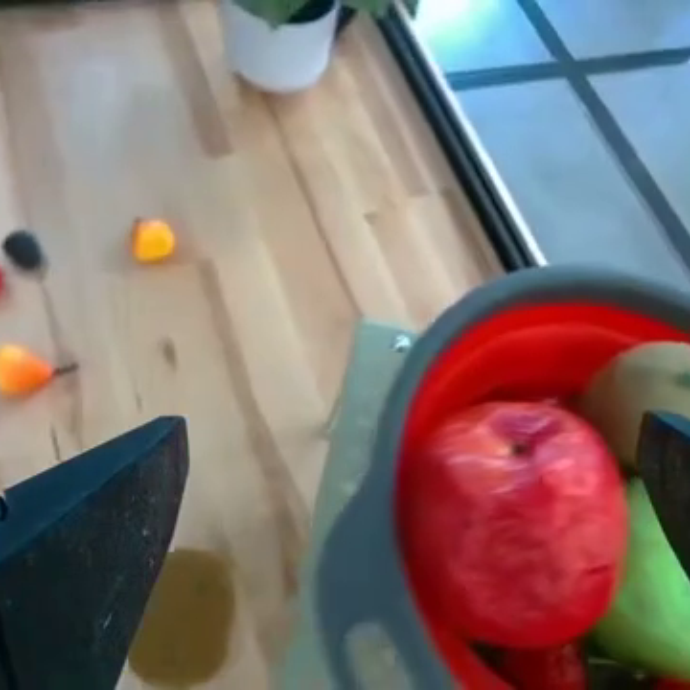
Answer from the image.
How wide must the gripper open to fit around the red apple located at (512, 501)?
~7 centimetres
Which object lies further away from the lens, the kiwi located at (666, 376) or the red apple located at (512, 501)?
the kiwi
